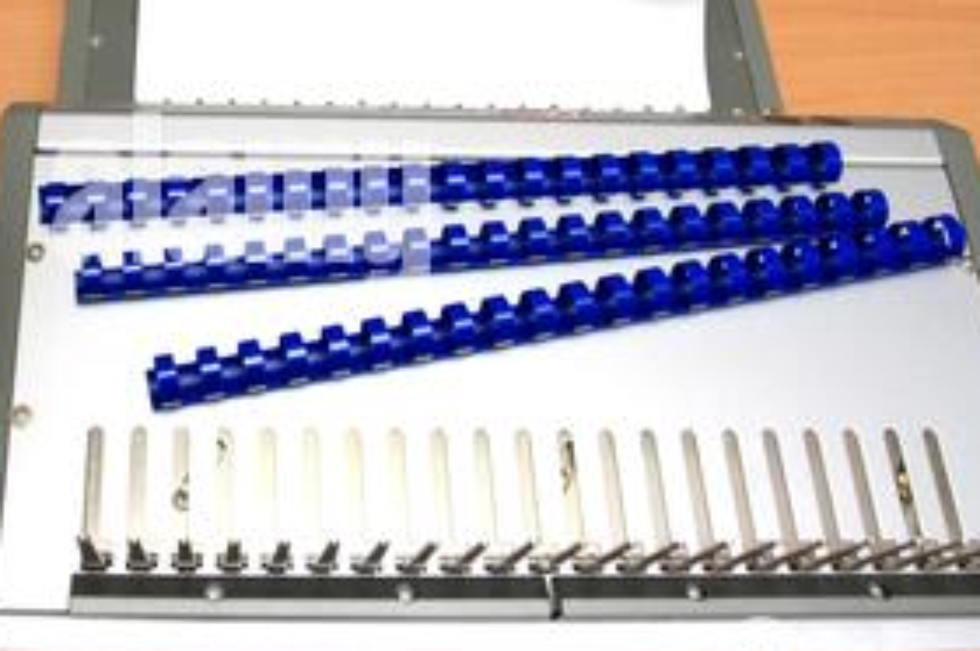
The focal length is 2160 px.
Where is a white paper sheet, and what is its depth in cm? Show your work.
Location: (425, 15)
Edge pixels: (138, 15), (705, 15)
Apparent span = 705 - 138 = 567 px
Actual span ≈ 27.3 cm
Depth = focal length · actual span / apparent span = 2160 · 27.3 / 567 = 104.0 cm
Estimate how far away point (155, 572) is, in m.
0.811
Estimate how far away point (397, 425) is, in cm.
85.2
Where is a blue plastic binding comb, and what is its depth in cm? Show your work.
Location: (554, 309)
Edge pixels: (148, 386), (967, 239)
Apparent span = √((967 - 148)² + (386 - 239)²) = 832 px
Actual span ≈ 33.9 cm
Depth = focal length · actual span / apparent span = 2160 · 33.9 / 832 = 88.0 cm
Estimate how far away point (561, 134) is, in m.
0.939
